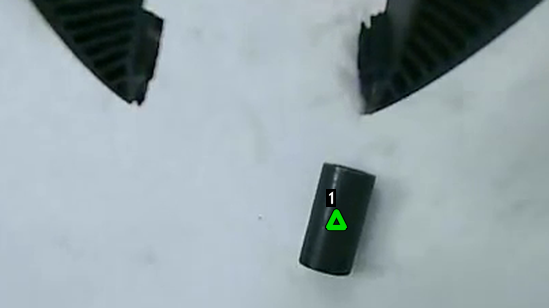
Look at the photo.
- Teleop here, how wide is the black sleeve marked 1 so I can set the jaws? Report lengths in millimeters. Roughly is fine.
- about 17 millimetres
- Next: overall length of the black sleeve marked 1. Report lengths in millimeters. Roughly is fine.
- about 33 millimetres
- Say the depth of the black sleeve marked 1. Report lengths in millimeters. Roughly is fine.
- about 187 millimetres
